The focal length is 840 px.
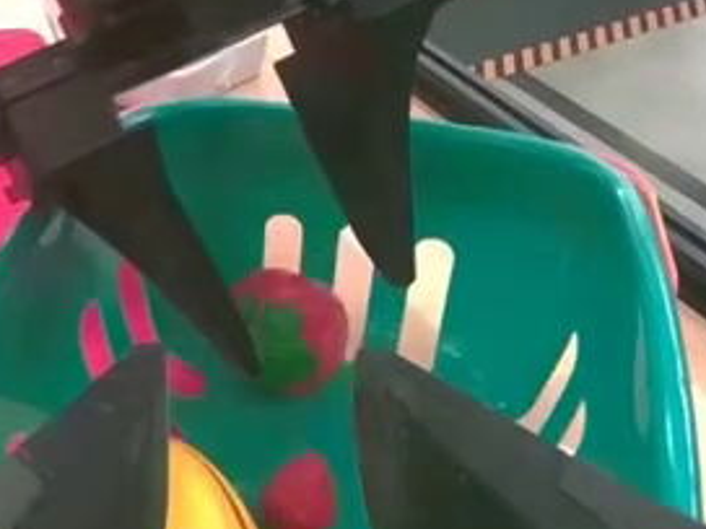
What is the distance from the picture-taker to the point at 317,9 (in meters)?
0.222

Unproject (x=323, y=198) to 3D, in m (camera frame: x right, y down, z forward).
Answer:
(-0.012, -0.023, 0.302)

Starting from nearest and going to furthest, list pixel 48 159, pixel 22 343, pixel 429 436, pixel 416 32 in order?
pixel 429 436 < pixel 48 159 < pixel 22 343 < pixel 416 32

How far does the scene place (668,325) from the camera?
0.209 metres

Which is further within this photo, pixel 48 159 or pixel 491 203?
pixel 491 203

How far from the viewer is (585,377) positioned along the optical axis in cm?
24.9

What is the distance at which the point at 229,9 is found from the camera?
206 millimetres

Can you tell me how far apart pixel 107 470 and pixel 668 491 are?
5.44 inches

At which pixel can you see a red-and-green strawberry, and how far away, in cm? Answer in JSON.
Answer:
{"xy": [289, 328], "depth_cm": 28.8}

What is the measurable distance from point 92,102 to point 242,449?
14.7cm

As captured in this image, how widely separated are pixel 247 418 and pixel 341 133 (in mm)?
114

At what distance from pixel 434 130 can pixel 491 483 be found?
0.728 feet

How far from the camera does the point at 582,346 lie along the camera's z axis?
25.8 cm

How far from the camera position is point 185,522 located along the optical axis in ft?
0.749

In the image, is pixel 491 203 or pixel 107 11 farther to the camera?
pixel 491 203

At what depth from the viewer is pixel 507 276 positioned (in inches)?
11.46

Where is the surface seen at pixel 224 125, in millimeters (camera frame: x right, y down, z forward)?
(-44, -48, 286)

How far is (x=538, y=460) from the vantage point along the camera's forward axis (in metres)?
0.079
